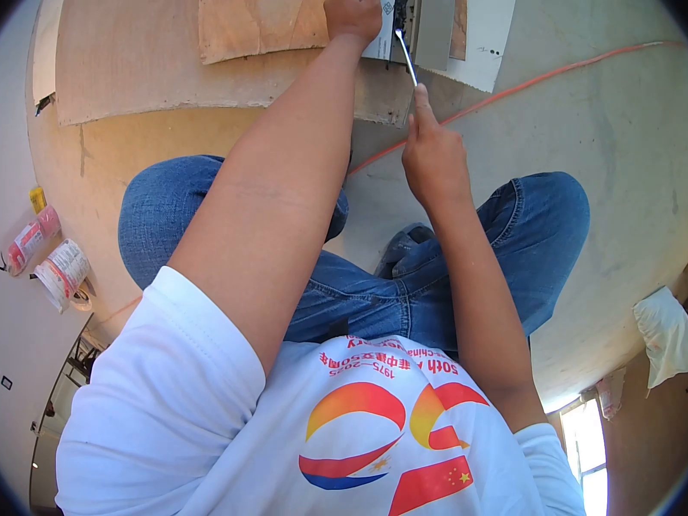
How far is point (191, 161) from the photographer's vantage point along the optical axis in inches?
7.20

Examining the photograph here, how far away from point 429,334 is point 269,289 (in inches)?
10.07

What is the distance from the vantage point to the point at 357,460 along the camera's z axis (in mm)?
132

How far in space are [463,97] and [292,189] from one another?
46.9cm

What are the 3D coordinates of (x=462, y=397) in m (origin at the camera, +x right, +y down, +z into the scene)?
(0.106, 0.125, 0.196)

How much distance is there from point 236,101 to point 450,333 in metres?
0.51

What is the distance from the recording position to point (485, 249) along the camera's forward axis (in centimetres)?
25.8

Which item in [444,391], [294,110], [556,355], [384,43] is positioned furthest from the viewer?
[556,355]

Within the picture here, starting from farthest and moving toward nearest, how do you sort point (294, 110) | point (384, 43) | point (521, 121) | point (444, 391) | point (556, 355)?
point (556, 355)
point (521, 121)
point (384, 43)
point (444, 391)
point (294, 110)

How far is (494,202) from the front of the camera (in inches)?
13.02

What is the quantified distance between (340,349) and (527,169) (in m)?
0.59

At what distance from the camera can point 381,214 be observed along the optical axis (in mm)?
637

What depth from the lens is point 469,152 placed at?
19.78 inches

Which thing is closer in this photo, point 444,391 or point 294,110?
point 294,110

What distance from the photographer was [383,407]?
173 millimetres

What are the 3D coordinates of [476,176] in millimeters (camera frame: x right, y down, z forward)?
(304, -185, 533)

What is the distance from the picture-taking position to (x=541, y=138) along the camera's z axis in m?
0.44

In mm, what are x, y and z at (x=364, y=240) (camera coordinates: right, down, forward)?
(52, -45, 691)

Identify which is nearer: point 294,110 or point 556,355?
point 294,110

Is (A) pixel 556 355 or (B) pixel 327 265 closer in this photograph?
(B) pixel 327 265

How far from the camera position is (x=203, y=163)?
0.628ft

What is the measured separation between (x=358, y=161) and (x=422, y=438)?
0.52m

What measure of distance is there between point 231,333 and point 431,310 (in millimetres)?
273
